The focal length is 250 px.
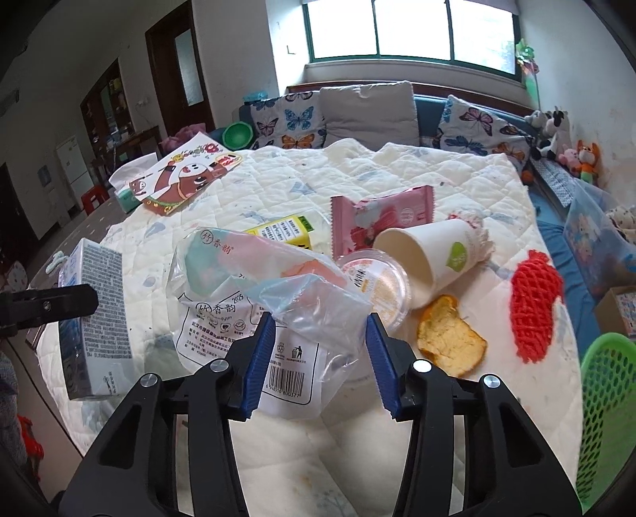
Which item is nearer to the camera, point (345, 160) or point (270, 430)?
point (270, 430)

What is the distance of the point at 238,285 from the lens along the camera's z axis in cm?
14.3

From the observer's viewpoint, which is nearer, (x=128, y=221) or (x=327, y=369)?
(x=327, y=369)

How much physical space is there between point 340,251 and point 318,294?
10.0cm

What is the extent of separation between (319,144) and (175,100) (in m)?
2.103

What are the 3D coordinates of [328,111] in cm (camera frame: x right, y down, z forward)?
(5.6, -93.5, 138.0)

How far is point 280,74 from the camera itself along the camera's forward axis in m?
1.543

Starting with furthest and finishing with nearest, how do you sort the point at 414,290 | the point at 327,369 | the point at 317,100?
1. the point at 317,100
2. the point at 414,290
3. the point at 327,369

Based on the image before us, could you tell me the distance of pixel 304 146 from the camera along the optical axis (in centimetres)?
146.0

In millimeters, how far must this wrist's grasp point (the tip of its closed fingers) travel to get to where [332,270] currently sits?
30

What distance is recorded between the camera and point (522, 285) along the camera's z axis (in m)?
0.159

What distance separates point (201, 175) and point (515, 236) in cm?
60.4

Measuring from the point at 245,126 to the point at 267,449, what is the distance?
1973 millimetres

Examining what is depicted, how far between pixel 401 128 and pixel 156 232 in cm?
136.9

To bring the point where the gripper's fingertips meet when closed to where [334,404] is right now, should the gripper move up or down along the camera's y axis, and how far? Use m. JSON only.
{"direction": "down", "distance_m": 0.067}

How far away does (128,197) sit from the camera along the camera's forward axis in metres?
0.463

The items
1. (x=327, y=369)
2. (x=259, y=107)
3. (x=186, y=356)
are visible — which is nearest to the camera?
(x=327, y=369)

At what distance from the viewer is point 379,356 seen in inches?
3.62

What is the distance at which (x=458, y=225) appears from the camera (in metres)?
0.193

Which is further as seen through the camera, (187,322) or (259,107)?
(259,107)

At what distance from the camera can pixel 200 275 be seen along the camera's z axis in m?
0.144

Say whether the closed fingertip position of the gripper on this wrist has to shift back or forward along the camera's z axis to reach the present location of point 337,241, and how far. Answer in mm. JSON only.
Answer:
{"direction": "forward", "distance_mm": 82}

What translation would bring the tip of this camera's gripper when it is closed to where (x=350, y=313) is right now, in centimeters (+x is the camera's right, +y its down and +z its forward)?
(1.4, -0.8, -1.0)

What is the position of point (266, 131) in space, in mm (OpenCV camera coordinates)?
(-385, -891, 1557)

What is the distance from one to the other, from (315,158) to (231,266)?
398 mm

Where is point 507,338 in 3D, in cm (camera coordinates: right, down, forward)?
(16.4, 7.2, 16.0)

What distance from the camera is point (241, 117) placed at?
5.462 ft
